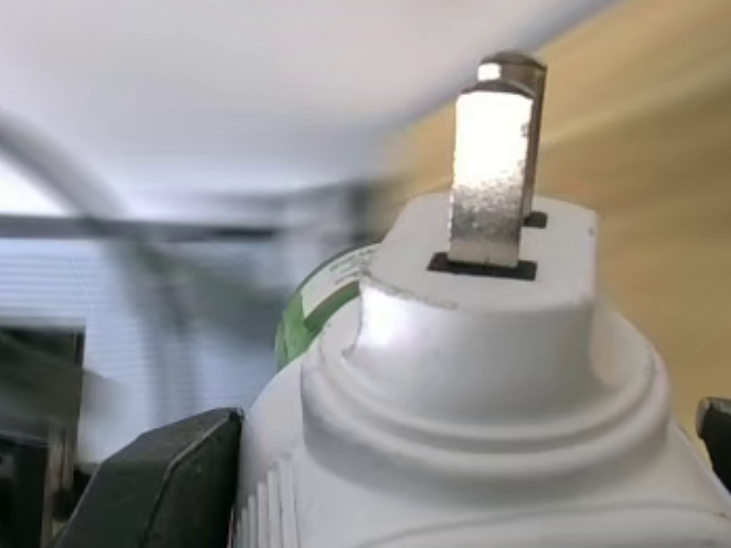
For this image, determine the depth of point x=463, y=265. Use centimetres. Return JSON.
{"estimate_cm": 8.1}
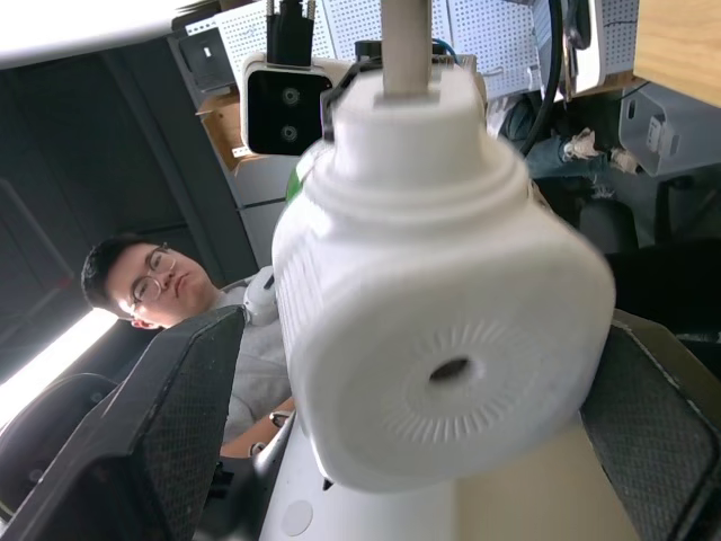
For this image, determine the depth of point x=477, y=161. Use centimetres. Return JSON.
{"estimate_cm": 6.9}
